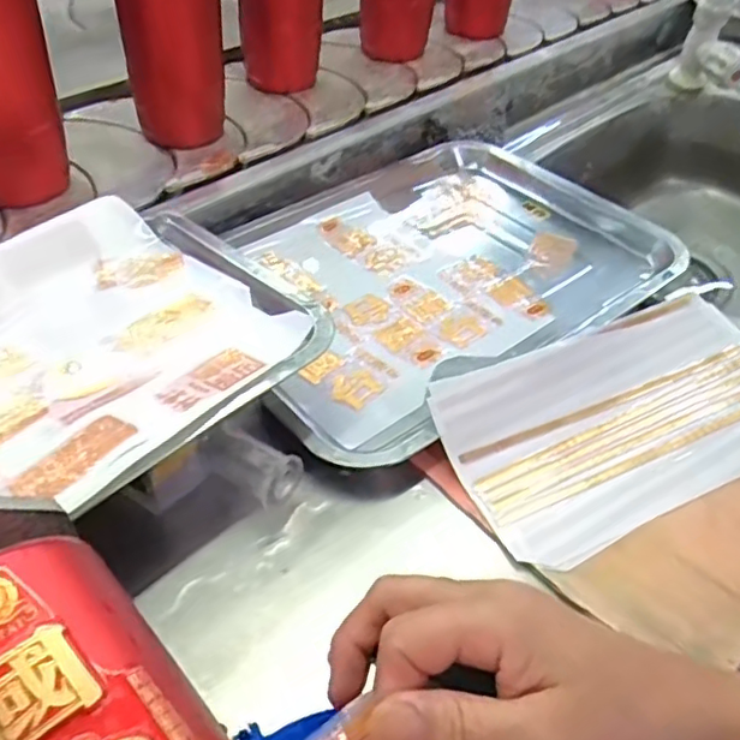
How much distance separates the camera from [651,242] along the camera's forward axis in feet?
1.850

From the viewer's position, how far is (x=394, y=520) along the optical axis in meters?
0.394

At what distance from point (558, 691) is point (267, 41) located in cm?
66.2

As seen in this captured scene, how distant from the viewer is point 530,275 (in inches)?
21.62

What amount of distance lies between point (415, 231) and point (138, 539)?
13.09 inches

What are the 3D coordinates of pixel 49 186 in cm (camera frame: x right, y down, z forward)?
(-25.7, -14.7, 56.7)

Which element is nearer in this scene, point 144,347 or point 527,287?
point 144,347

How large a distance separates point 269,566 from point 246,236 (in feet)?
1.002

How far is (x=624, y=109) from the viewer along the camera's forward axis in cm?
77.9

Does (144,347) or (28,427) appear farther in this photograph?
(144,347)

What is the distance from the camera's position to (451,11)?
0.834 m

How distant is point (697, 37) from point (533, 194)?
1.142ft

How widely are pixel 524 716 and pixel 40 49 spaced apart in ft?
1.770

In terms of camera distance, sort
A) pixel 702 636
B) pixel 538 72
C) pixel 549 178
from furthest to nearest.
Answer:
pixel 538 72, pixel 549 178, pixel 702 636

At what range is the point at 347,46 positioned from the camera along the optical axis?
822 mm

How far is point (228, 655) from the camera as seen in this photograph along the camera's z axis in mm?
338

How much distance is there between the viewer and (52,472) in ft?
1.108

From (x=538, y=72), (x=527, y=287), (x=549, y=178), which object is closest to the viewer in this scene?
(x=527, y=287)

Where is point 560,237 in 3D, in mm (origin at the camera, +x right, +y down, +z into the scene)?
(158, -110, 588)

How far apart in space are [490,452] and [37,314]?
0.936 ft

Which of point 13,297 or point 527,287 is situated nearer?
point 13,297

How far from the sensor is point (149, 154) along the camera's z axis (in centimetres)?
62.7

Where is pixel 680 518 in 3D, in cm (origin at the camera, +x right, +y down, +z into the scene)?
(16.8, 8.0, 38.4)
